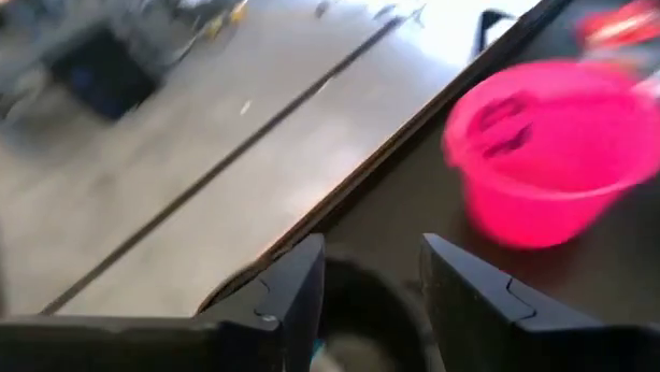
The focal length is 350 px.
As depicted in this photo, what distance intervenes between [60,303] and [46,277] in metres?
0.221

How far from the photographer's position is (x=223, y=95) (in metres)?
2.234

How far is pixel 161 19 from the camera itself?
315.5cm

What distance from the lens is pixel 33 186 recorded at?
7.272 ft

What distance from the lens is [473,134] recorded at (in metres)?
0.353

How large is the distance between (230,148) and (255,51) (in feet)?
3.027

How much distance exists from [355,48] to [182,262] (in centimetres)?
154.5

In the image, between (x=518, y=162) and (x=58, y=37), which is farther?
(x=58, y=37)

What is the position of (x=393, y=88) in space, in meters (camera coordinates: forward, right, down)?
(1.833, 0.336, -0.510)

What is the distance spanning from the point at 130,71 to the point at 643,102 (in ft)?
8.722

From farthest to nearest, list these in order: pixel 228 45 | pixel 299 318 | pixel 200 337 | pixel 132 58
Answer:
pixel 228 45 → pixel 132 58 → pixel 299 318 → pixel 200 337

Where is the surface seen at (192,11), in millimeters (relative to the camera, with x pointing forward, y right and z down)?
(2908, -1145, -1459)

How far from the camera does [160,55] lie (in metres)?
2.782

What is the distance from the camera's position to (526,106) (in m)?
0.344

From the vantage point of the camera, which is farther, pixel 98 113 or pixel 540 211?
pixel 98 113

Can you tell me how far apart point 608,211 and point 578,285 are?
0.088 metres

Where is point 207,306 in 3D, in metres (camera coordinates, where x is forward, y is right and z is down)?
(0.244, -0.086, 0.085)

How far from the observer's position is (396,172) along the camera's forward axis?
1.441 feet

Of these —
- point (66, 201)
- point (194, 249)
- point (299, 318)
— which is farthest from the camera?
point (66, 201)

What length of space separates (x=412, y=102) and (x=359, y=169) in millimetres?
1417

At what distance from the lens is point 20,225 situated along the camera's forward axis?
2014 mm

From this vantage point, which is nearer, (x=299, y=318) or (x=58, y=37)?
(x=299, y=318)

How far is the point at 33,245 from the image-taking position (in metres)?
1.875
